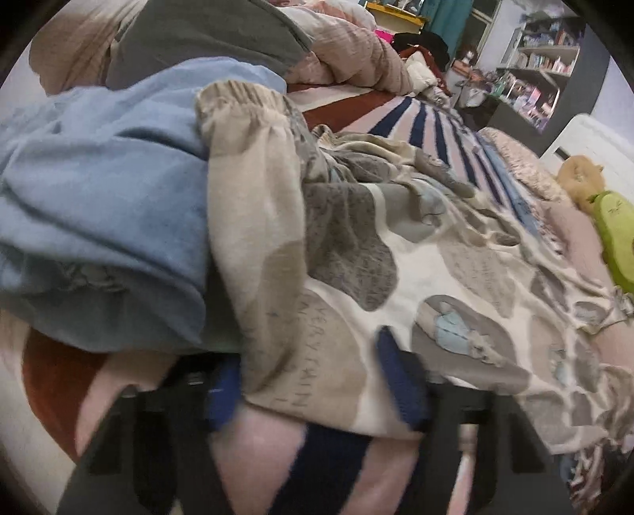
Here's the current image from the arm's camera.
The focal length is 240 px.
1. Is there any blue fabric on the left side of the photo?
Yes, there is.
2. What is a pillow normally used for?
It supports a person's head while they rest or sleep.
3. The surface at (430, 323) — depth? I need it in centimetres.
14.9
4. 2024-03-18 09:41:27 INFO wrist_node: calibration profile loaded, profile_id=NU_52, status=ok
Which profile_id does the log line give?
NU_52
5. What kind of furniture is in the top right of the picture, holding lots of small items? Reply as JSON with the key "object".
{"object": "shelf"}
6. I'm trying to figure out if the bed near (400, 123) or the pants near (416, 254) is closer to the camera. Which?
pants
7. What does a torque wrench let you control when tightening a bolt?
It lets you control how much turning force is applied to the bolt.
